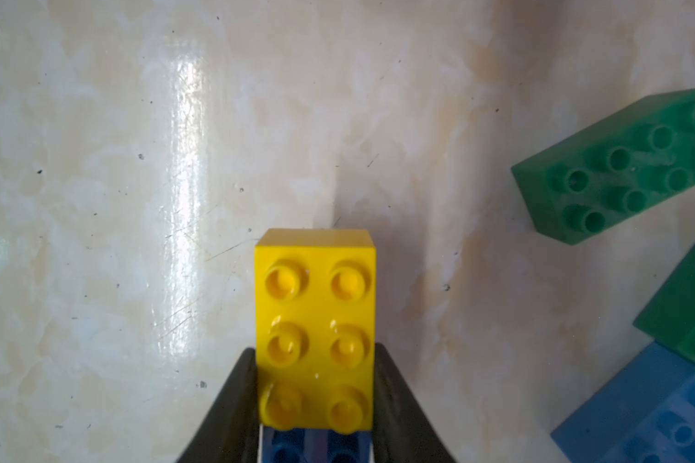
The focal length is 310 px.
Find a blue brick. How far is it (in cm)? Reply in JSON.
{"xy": [300, 450], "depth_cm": 8.0}
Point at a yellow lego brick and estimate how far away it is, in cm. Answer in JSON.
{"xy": [315, 267], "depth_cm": 8.0}
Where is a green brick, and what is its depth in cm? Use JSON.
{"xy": [652, 150], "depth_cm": 11.2}
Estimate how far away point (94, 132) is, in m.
0.138
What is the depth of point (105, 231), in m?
0.143
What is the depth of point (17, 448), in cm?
15.4
